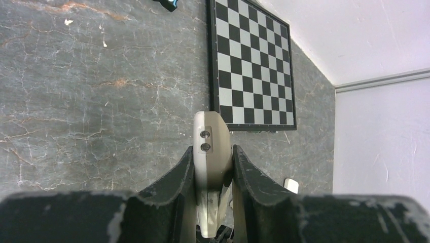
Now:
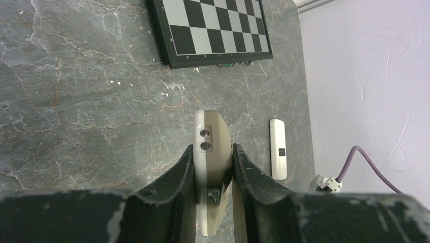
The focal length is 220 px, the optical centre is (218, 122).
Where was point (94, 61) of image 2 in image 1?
[175, 121]
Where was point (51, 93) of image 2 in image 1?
[153, 135]
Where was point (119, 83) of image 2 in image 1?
[184, 134]
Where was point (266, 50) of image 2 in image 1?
[291, 124]
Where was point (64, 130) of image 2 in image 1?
[153, 155]
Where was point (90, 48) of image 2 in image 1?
[174, 114]
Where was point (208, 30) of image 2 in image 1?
[245, 108]
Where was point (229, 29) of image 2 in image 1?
[261, 107]
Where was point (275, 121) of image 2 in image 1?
[289, 180]
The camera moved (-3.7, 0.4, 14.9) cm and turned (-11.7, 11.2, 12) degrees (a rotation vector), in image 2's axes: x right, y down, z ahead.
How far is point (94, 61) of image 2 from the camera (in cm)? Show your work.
Match in image 1: (175, 121)
Lens distortion: small
Corrected for the turn = (175, 121) rotated by (11.7, -11.2, -12) degrees = (123, 89)
Parallax in x = 123 - 94 = 29 px
Pixels from centre = 123 - 218 = -95 px
Depth = (focal length × move right - pixels from centre × move ahead) / parallax = (220 × (-3.7) - (-95) × 14.9) / 29 = (-814 - (-1415.5)) / 29 = 601.5 / 29 = 20.7 cm
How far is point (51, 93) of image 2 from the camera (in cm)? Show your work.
Match in image 1: (153, 135)
Lens distortion: small
Corrected for the turn = (153, 135) rotated by (11.7, -11.2, -12) degrees = (102, 108)
Parallax in x = 102 - 51 = 51 px
Pixels from centre = 102 - 218 = -116 px
Depth = (focal length × move right - pixels from centre × move ahead) / parallax = (220 × (-3.7) - (-116) × 14.9) / 51 = (-814 - (-1728.4)) / 51 = 914.4 / 51 = 17.9 cm
